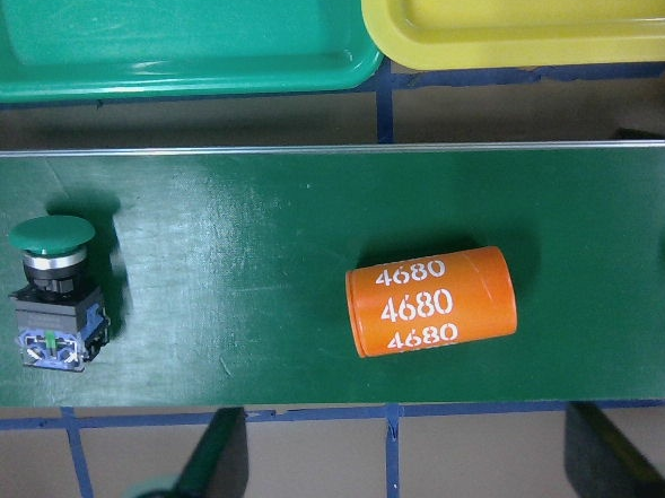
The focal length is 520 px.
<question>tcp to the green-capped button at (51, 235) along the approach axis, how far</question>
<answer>Around 0.109 m to go.</answer>
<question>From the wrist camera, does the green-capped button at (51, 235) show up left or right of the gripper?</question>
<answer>The green-capped button at (51, 235)? left.</answer>
